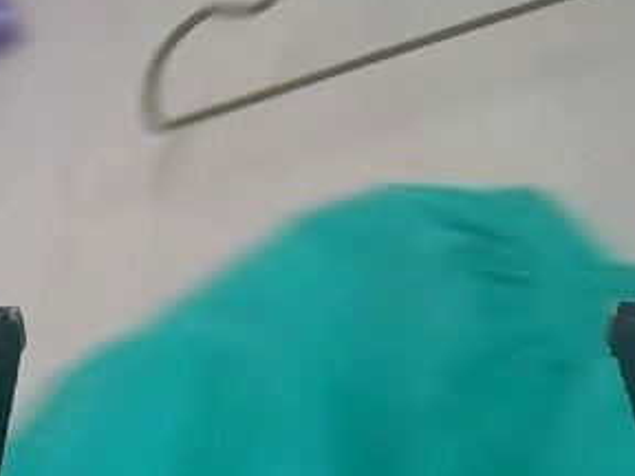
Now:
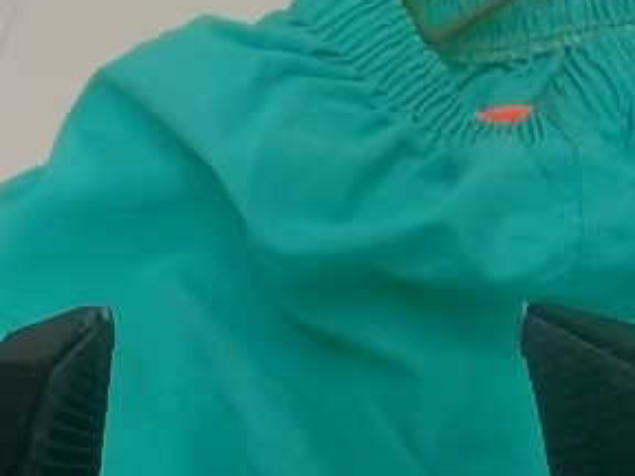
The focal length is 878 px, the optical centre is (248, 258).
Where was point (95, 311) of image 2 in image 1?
on the gripper
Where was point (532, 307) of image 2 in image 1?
on the gripper
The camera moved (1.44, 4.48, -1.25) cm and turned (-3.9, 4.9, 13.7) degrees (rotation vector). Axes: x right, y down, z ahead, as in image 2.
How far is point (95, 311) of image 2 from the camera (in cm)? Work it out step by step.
Match in image 1: it moves with the camera, so can't triangulate
Estimated depth ≈ 10.1 cm
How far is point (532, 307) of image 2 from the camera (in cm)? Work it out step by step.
Match in image 1: it moves with the camera, so can't triangulate
Estimated depth ≈ 10.4 cm
